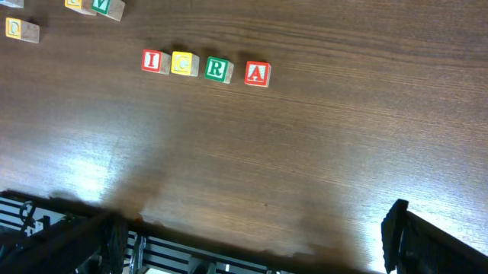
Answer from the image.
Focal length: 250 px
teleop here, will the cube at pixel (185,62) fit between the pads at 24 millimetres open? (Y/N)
N

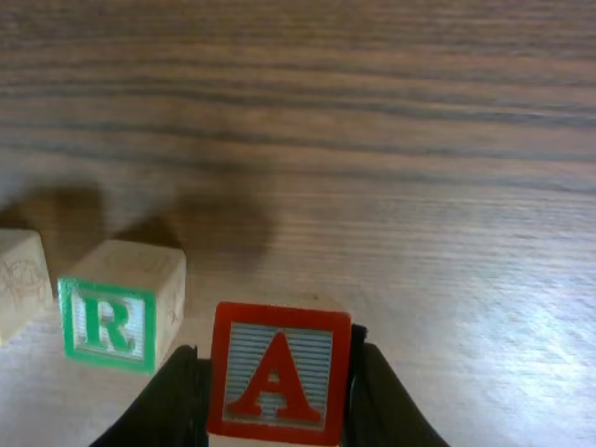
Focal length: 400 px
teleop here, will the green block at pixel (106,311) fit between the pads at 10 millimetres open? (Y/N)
N

